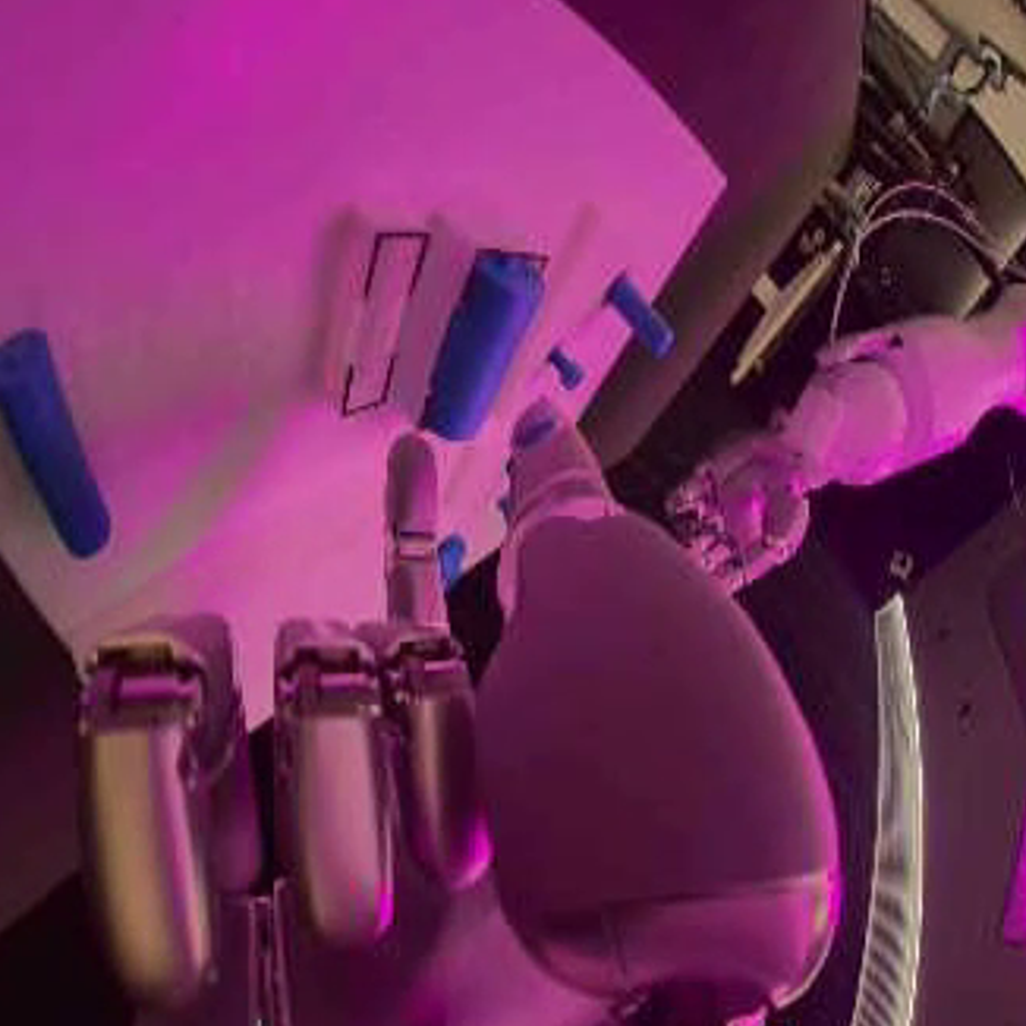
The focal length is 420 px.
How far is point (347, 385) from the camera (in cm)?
13.1
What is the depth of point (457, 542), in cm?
35.6
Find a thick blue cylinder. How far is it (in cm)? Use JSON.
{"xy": [501, 294], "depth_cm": 12.5}
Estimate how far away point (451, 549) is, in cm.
34.3
